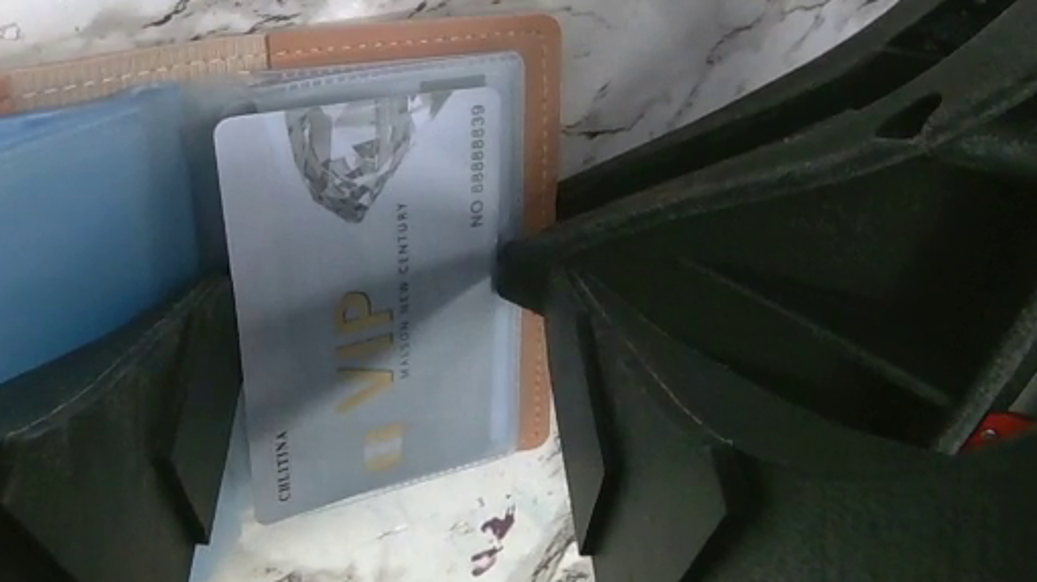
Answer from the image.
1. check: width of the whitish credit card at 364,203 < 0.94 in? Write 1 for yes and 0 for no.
0
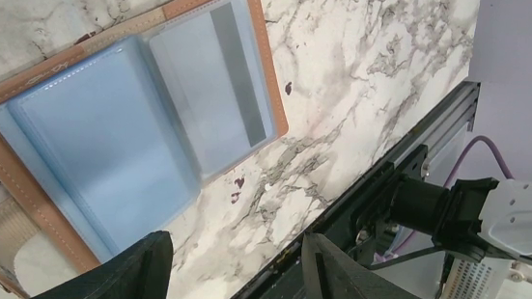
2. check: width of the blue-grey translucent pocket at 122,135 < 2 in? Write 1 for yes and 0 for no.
0
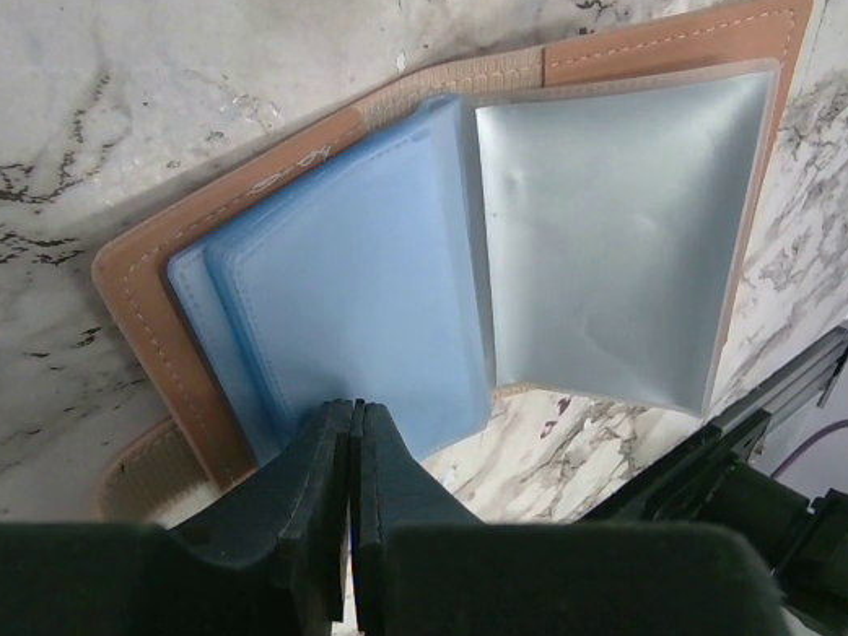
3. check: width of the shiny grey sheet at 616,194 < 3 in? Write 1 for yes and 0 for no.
1
